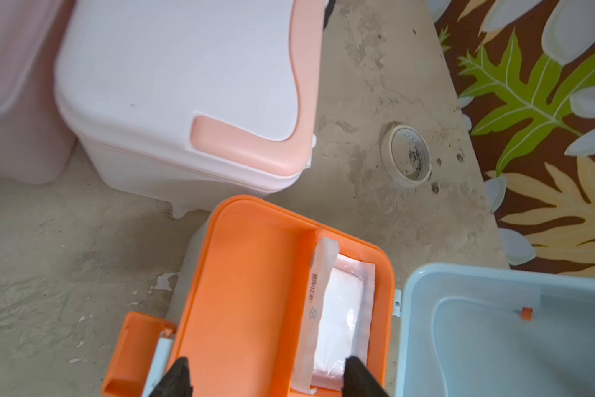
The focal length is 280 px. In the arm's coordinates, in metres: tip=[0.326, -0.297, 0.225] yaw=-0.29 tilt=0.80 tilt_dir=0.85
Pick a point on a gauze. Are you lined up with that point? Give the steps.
Gauze: at (340, 315)
Going straight down, the gripper lands at: (207, 332)
Error right in the picture ≈ 0.107 m
Error up in the picture ≈ 0.006 m
Picture right, in the arm's axes = (cos(yaw), sin(yaw)) = (cos(-0.29), sin(-0.29)) = (0.958, -0.286)
Picture up, in the arm's axes = (-sin(yaw), cos(yaw)) = (0.286, 0.958)
Move = error right × picture right + error up × picture up = 0.107 × (0.958, -0.286) + 0.006 × (0.286, 0.958) = (0.104, -0.025) m
New position = tip + move = (0.326, -0.297) + (0.104, -0.025) = (0.430, -0.322) m
Length of the move = √(0.104² + (-0.025)²) = 0.107 m
Lined up (within 0.02 m)? 0.107 ≥ 0.02, so no
